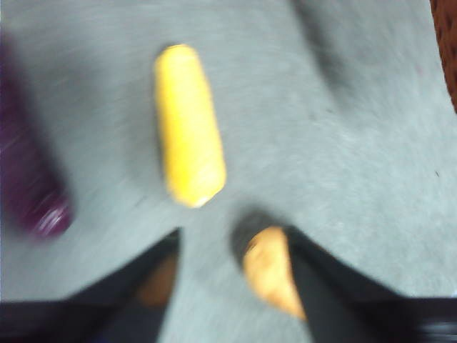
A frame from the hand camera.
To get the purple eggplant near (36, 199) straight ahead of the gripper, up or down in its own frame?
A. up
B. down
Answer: B
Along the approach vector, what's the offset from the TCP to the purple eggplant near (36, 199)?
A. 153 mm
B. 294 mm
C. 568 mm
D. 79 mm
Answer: D
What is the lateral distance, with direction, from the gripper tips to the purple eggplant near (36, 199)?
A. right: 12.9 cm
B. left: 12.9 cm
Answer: B
